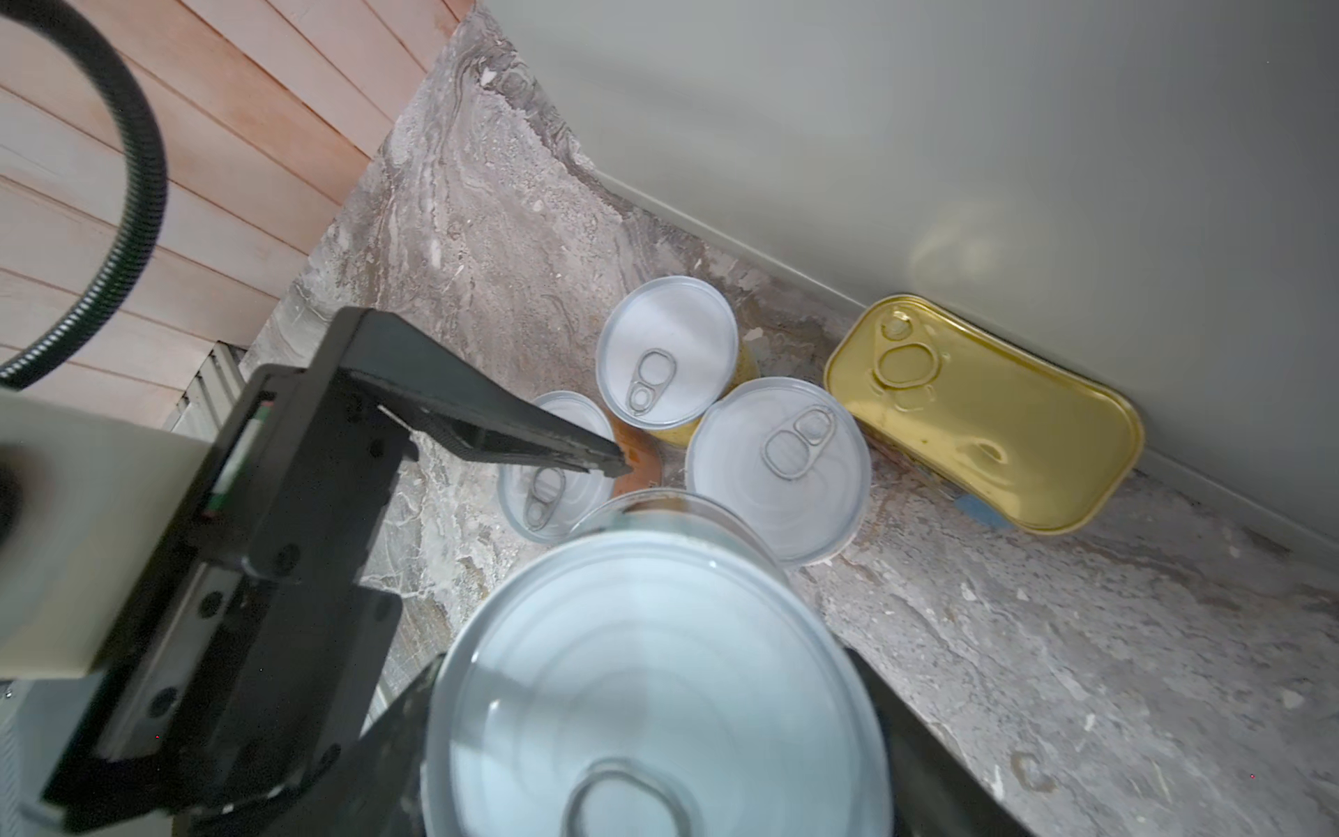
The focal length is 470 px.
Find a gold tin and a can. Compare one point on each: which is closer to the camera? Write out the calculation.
Gold tin: pixel (1029, 434), depth ≈ 17.1 cm
Can: pixel (671, 353), depth ≈ 22.9 cm
Comparison: 17.1 < 22.9
Closer: gold tin
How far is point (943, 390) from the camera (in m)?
0.19
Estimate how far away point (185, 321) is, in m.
0.54
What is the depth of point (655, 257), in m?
0.32
